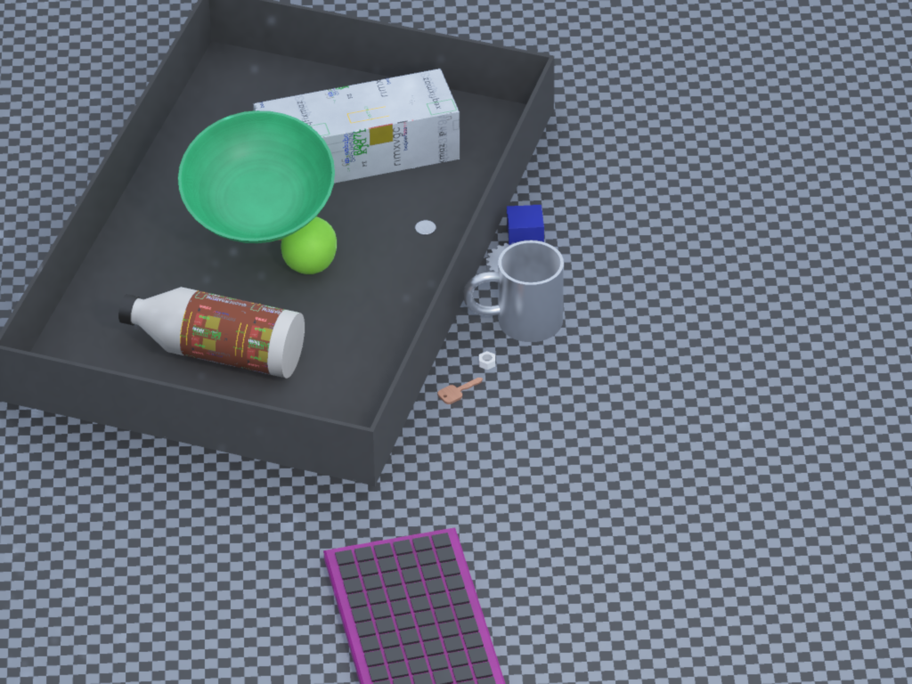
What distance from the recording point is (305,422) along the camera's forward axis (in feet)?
12.438

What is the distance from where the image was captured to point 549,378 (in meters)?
3.928

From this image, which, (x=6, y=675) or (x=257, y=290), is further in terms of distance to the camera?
(x=257, y=290)

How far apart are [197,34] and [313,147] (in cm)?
30.1

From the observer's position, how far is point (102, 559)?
3.753 metres

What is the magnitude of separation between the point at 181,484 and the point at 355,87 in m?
0.551

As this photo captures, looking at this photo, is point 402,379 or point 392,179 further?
point 392,179

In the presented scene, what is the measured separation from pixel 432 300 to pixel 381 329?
96mm

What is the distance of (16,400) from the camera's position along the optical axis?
390.4cm

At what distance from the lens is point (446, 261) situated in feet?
13.296

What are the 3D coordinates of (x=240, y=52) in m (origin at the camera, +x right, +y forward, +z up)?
(-0.239, 4.304, 0.319)

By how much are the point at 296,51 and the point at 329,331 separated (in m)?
0.443

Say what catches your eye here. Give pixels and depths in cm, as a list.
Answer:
- bowl (256,176): 405.1 cm
- block (525,223): 406.3 cm

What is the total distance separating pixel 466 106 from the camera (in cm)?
423.3

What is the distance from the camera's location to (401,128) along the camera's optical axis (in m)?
4.117

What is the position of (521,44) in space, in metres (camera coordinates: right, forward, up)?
(0.073, 4.315, 0.330)

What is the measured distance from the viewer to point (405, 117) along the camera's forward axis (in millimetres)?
4117
